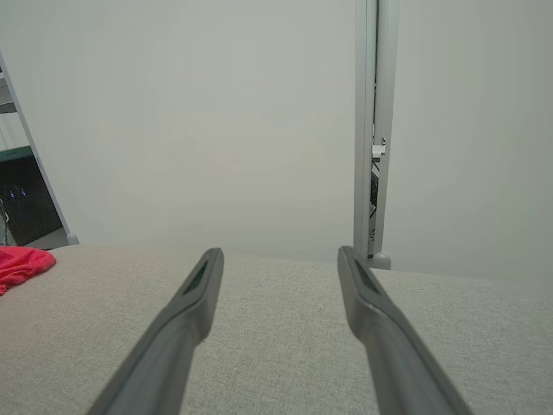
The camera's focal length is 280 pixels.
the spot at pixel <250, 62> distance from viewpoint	23 inches
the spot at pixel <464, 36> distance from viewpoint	18 inches
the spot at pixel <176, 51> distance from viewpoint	25 inches
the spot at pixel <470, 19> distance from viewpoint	18 inches
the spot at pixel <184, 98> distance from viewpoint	26 inches
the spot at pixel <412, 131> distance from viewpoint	22 inches
